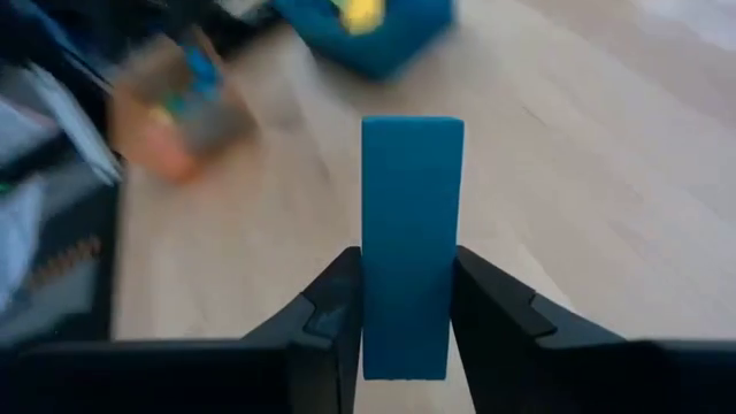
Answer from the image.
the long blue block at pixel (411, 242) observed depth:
0.093 m
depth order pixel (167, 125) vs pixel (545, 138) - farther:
pixel (167, 125)
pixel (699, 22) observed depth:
0.279 m
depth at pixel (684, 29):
0.281 m
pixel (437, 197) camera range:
0.091 m
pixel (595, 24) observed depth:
0.316 m
